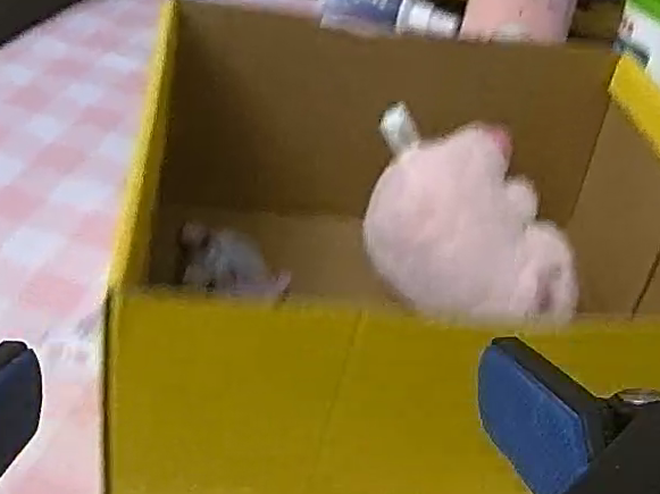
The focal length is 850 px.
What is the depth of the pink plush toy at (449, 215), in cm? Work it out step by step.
True size ≈ 9.1 cm
Opposite edges: (369, 201), (564, 237)
Apparent size = √((564 − 369)² + (237 − 201)²) = 198 px
Depth = focal length × true size ÷ apparent size = 850 × 9.1 ÷ 198 = 39.1 cm
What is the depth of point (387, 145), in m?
0.43
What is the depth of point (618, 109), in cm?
41.2
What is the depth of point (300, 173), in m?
0.44
